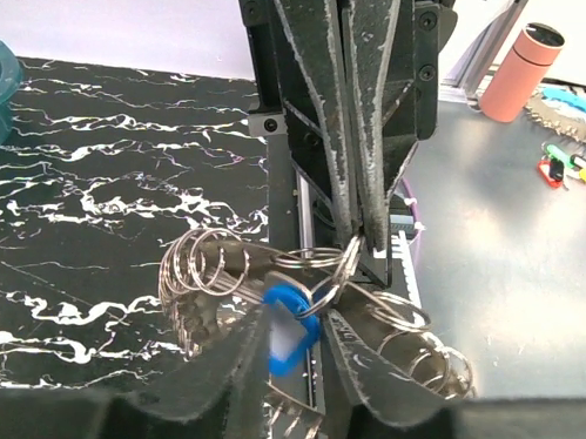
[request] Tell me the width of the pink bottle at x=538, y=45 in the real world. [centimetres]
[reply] 6.2
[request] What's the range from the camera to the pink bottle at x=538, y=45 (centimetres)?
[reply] 62.9
